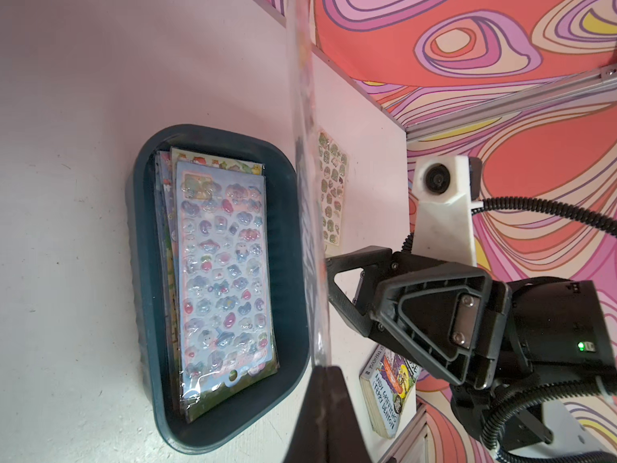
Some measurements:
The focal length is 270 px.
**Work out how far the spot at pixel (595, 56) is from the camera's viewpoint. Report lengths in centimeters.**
Roughly 49.1 centimeters

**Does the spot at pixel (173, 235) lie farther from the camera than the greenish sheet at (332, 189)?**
No

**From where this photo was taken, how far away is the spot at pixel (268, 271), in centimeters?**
Roughly 30.5 centimeters

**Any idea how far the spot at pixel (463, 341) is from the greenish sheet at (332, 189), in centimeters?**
Roughly 33.3 centimeters

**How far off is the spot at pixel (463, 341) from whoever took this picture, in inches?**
Roughly 6.3 inches

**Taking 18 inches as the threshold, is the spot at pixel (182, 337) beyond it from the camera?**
No

